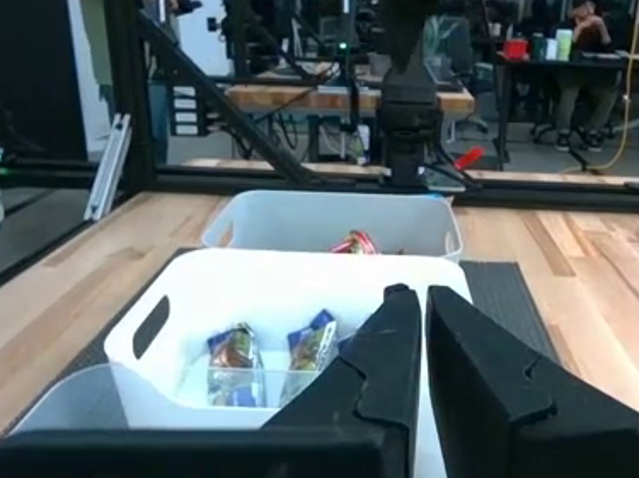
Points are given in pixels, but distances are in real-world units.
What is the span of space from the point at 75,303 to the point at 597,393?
0.500 metres

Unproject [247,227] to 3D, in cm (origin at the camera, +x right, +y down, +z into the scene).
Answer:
(-6.3, -1.1, 51.8)

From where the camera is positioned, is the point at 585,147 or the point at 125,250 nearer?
the point at 125,250

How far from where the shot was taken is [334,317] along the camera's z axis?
403mm

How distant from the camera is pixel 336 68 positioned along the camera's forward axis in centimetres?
175.2

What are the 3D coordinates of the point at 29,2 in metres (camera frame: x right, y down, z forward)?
(-1.471, -1.215, 2.975)

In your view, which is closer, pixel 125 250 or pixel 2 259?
pixel 125 250

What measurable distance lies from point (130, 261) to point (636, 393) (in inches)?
18.50

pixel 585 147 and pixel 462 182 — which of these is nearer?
pixel 462 182

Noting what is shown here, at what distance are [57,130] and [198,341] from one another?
3.138m

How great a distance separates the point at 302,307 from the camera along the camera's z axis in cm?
40.5

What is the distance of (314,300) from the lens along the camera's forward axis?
1.318 ft

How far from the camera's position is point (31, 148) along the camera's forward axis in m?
0.857

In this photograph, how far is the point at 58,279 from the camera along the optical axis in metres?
0.543

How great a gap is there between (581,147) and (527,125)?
461mm

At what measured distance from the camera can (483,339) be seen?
3.10 inches

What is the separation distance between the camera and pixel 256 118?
1.727 meters

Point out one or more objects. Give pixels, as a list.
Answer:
- bins [423,344]
